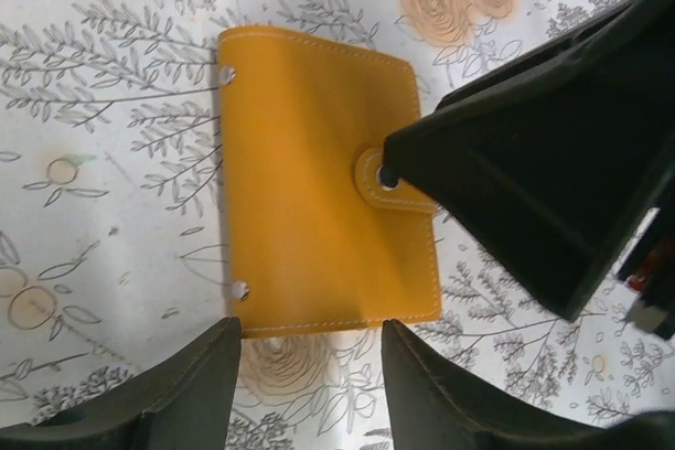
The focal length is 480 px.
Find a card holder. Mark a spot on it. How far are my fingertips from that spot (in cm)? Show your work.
Where the fingertips would meet: pixel (311, 329), depth: about 14.9 cm
Card holder: pixel (331, 234), depth: about 16.0 cm
Ahead = object depth - fingertip depth = 16.0 - 14.9 = 1.1 cm
Right of the fingertips: about 0.6 cm
Down from the fingertips: about -3.1 cm
Total distance = sqrt(ahead^2 + right^2 + down^2) = sqrt(1.1^2 + 0.6^2 + (-3.1)^2) = 3.3 cm
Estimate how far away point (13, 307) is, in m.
0.134
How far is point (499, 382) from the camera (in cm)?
20.8
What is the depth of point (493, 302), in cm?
21.3
